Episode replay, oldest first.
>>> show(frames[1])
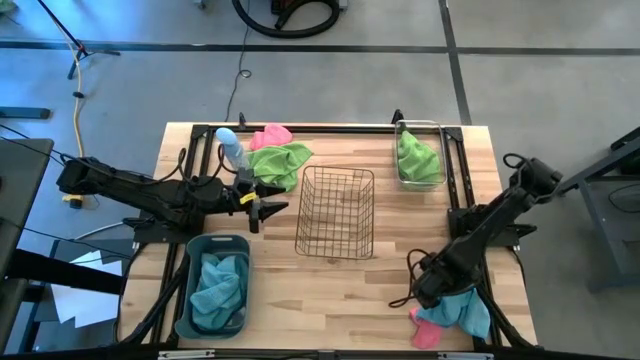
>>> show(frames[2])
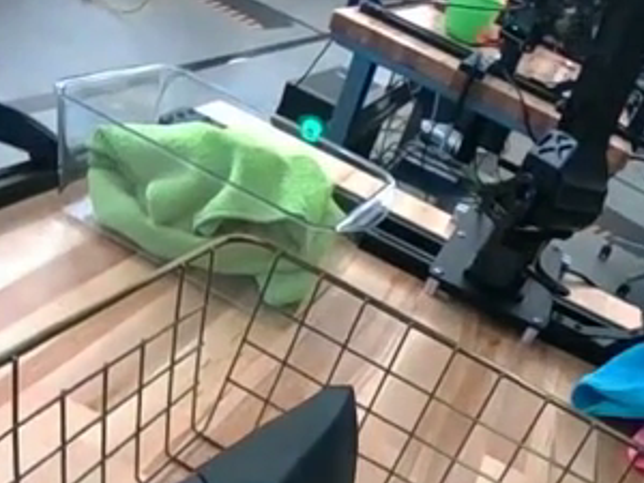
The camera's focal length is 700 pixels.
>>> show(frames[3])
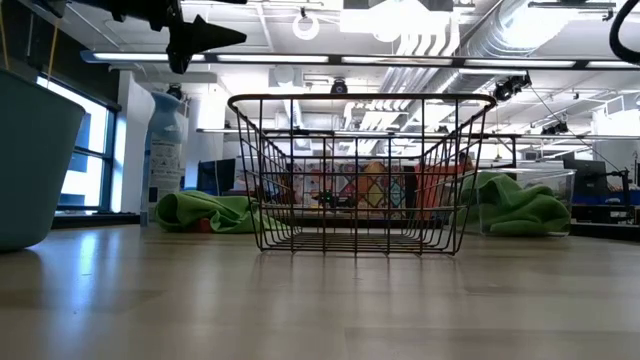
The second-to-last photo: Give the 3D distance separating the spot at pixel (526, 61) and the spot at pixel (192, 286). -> They're about 149.3 cm apart.
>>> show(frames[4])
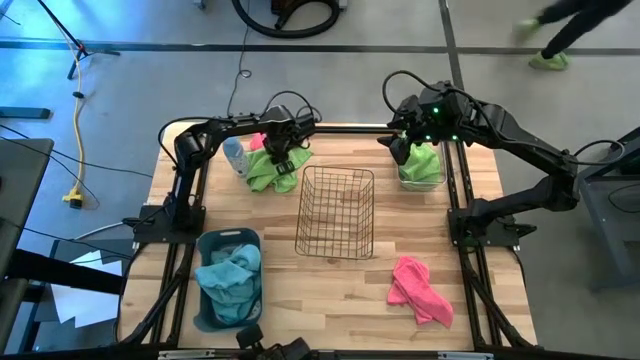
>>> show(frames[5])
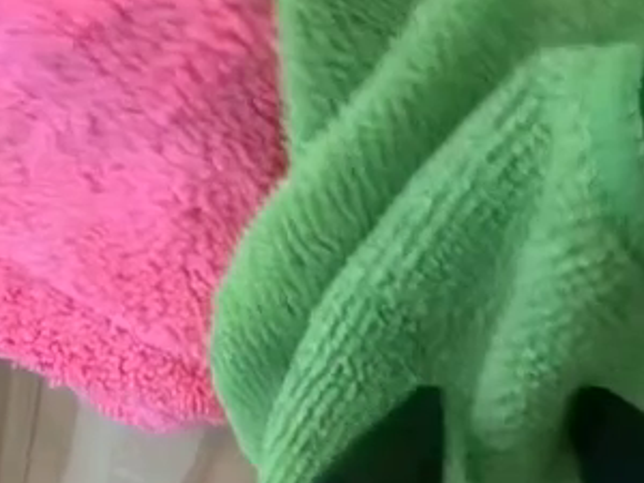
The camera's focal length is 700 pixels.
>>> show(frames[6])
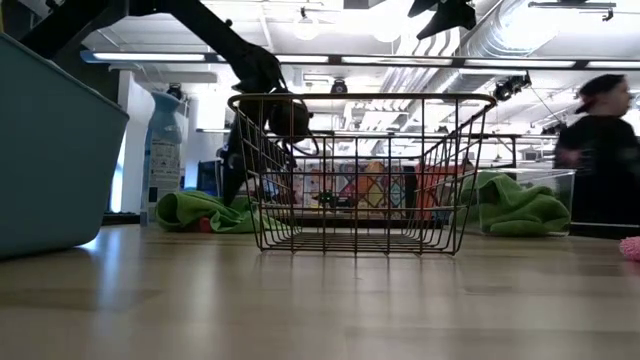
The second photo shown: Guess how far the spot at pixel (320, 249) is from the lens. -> Somewhere near 52.5 cm.
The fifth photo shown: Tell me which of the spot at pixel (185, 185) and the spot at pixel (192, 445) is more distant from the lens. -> The farther one is the spot at pixel (192, 445).
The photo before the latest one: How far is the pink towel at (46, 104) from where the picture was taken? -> 12.0 cm, roughly.
